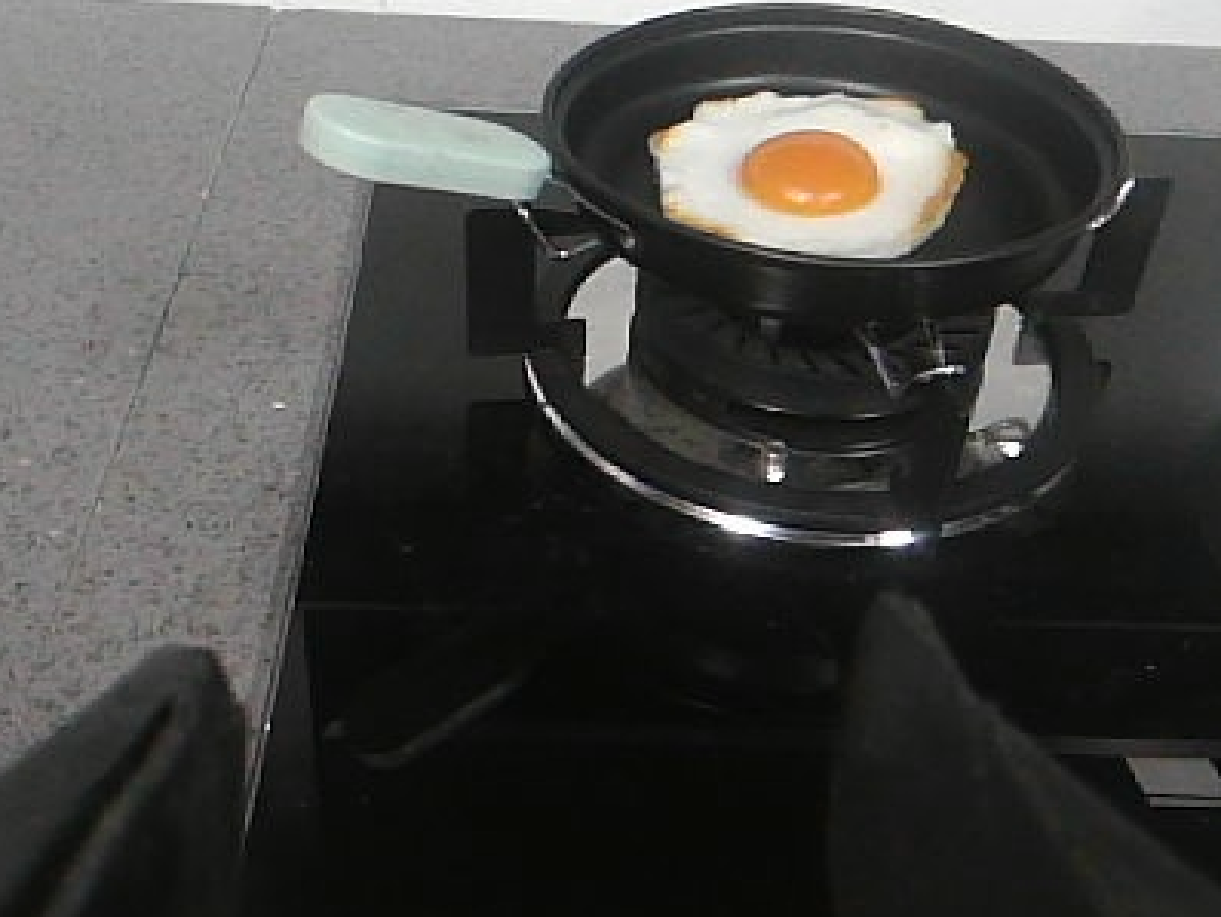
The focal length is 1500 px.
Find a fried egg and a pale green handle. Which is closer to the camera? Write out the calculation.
Fried egg: pixel (799, 173), depth ~ 42.6 cm
Pale green handle: pixel (363, 136), depth ~ 35.5 cm
Compare the depths: 35.5 < 42.6
Closer: pale green handle
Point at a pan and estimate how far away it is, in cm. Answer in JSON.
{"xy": [1044, 148], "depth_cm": 44.8}
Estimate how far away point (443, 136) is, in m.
0.367
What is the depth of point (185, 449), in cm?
44.7
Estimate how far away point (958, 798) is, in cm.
10.2
